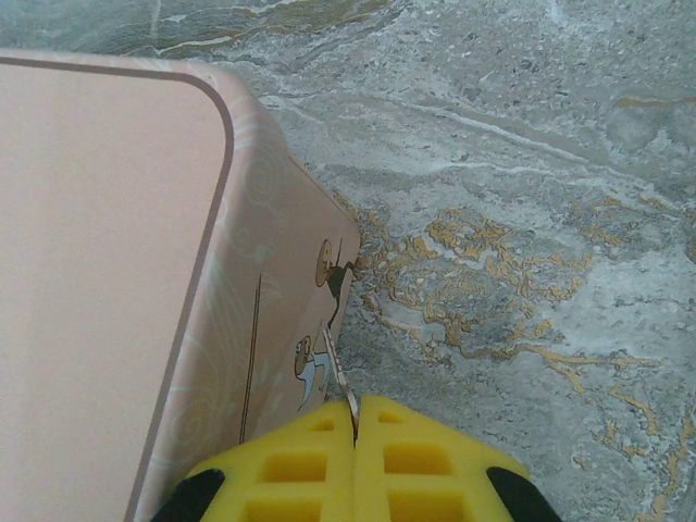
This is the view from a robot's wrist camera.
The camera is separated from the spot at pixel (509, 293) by 13.2 centimetres.
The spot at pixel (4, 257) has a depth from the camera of 8.1 centimetres.
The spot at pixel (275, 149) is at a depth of 8.3 centimetres.
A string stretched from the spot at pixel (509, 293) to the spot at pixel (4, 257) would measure 12.8 centimetres.
